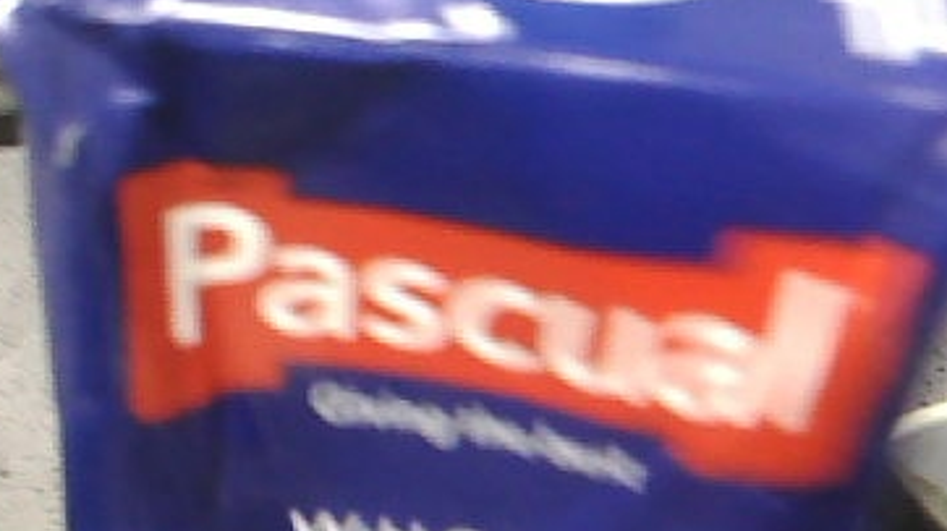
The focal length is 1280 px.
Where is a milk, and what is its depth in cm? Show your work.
Pixel: (500, 456)
Edges: (53, 347), (927, 347)
Apparent size = 927 - 53 = 874 px
True size ≈ 6.4 cm
Depth = focal length * true size / apparent size = 1280 * 6.4 / 874 = 9.4 cm
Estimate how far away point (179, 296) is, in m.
0.092
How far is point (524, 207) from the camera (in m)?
0.085
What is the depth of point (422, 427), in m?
0.098
